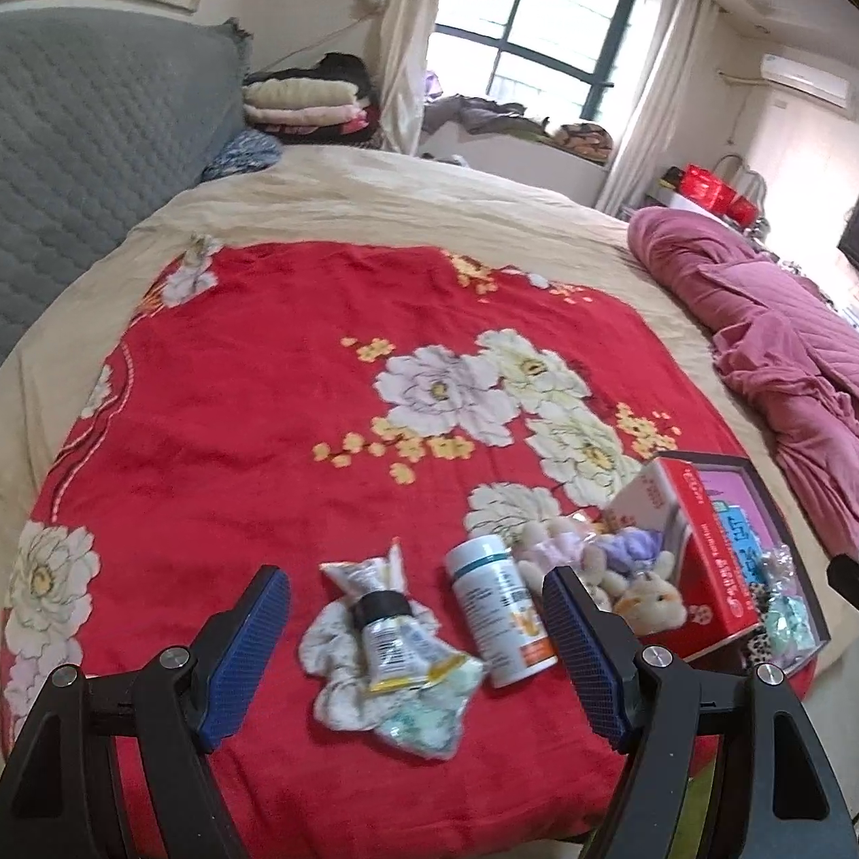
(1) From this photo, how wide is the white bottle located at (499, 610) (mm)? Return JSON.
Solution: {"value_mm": 49}
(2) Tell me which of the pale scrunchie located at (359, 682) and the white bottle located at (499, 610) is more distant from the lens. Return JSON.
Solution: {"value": "white bottle"}
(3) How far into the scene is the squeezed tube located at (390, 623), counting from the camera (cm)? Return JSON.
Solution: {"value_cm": 24}
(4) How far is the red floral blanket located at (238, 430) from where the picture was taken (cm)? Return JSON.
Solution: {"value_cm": 36}
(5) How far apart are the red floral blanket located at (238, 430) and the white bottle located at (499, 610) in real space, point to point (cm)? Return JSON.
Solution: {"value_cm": 27}
